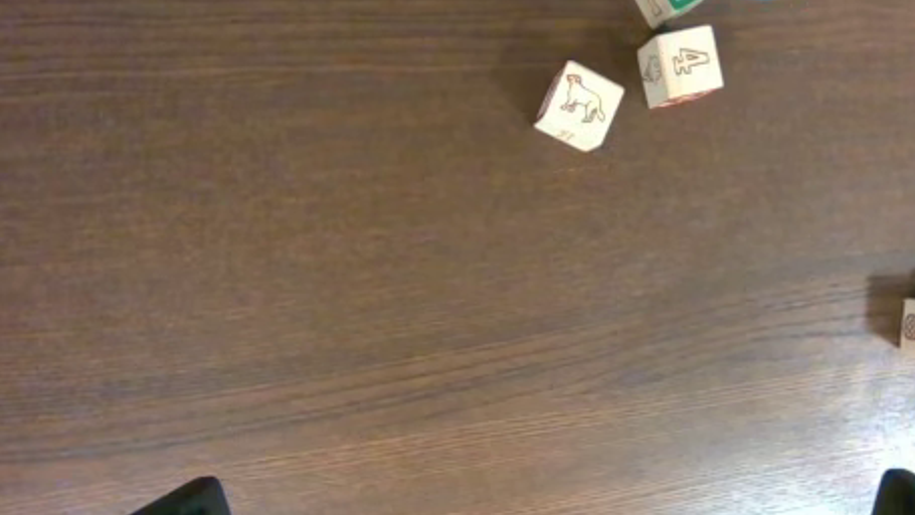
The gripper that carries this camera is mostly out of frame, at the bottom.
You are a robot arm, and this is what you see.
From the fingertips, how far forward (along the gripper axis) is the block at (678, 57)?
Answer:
The block at (678, 57): 25.6 cm.
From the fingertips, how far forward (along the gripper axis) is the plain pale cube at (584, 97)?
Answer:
The plain pale cube at (584, 97): 23.9 cm.
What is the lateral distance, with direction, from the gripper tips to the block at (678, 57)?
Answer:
5.8 cm right.
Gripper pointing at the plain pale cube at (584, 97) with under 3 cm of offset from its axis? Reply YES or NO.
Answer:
YES
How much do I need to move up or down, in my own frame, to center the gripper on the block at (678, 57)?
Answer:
Jog 3.0 cm up.
